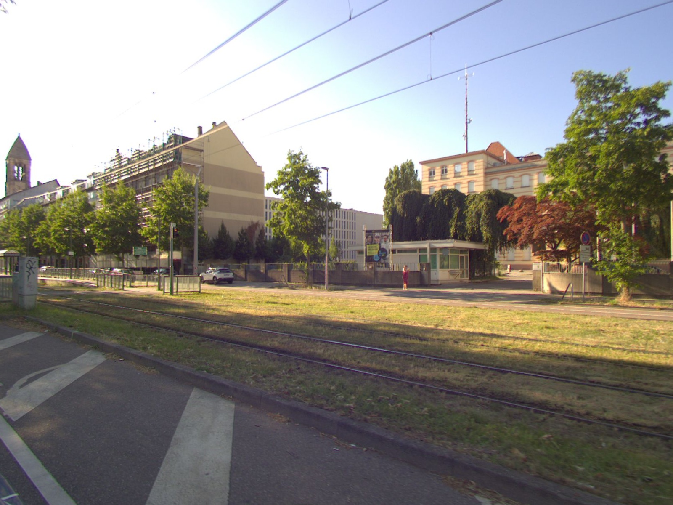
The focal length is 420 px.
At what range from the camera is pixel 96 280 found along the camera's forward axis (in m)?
32.5

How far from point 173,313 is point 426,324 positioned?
24.7 feet

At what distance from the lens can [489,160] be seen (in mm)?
80603

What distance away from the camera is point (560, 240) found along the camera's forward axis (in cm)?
2680

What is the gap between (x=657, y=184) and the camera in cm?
1963

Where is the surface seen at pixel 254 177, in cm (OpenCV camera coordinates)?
(-1233, -1089, 6199)

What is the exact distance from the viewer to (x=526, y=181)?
74411 millimetres

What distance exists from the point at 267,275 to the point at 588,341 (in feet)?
112

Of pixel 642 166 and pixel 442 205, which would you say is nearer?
pixel 642 166

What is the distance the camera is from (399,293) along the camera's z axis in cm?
2797

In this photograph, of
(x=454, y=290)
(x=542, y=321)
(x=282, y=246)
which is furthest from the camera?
(x=282, y=246)

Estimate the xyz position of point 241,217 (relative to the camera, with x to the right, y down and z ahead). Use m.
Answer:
(-13.77, -4.90, 59.96)

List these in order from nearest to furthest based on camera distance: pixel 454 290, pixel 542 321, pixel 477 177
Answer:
pixel 542 321 → pixel 454 290 → pixel 477 177

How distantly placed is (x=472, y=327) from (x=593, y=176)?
11.8 m

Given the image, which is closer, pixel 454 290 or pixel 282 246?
pixel 454 290

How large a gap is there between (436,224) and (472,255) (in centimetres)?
524

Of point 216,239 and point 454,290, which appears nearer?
point 454,290

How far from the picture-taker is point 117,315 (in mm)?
11926

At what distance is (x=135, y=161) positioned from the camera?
191 feet

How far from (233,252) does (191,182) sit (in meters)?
13.6

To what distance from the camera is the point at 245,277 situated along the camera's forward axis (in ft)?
142

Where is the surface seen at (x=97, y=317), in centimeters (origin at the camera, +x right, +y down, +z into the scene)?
(-675, 177, 1142)

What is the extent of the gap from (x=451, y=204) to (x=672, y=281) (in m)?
18.3
